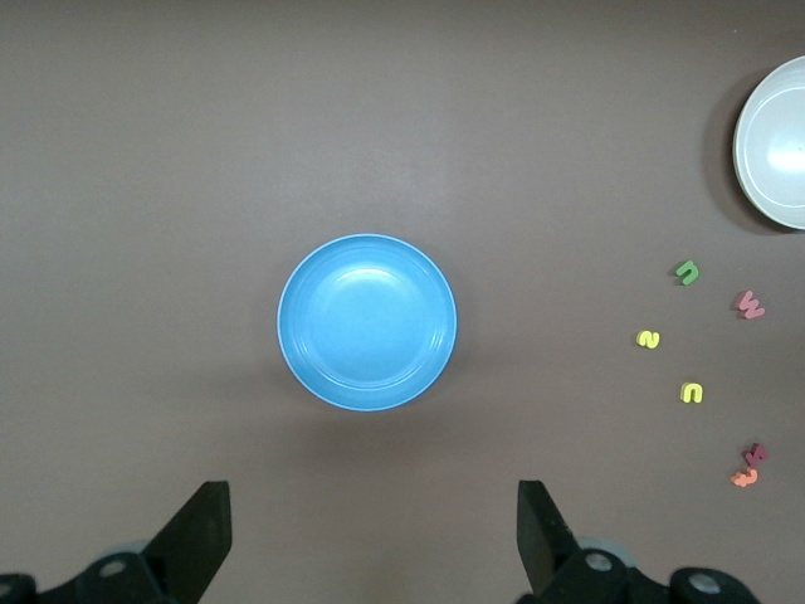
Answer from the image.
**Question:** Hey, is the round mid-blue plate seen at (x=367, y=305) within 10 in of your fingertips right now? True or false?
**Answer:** false

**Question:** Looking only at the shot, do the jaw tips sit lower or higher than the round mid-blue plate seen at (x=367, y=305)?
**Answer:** lower

